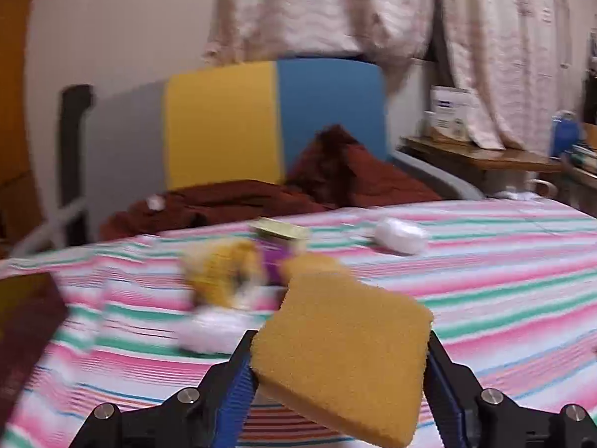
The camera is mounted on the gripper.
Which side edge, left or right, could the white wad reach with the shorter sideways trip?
Right.

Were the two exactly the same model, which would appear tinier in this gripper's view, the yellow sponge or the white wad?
The white wad.

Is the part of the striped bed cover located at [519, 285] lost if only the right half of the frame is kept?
No.

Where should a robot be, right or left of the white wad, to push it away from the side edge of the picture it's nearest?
Right.

